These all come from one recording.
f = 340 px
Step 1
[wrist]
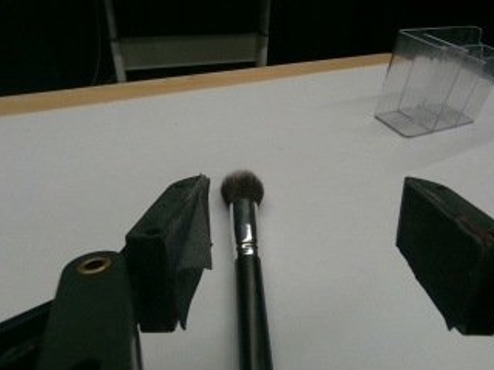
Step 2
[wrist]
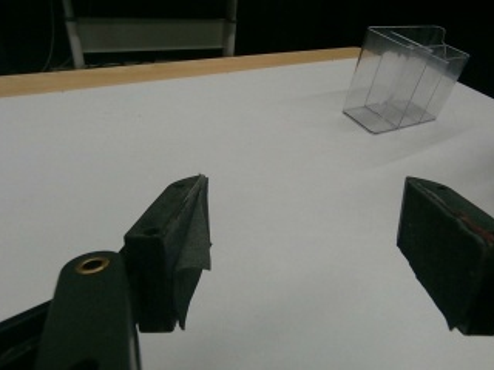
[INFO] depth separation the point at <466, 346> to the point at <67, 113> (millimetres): 145
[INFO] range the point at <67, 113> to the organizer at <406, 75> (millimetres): 344
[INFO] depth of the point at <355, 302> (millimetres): 208
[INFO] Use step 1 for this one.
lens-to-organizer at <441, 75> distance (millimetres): 326
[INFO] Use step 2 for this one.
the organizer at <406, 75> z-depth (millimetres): 338
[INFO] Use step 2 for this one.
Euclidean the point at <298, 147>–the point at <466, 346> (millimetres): 216
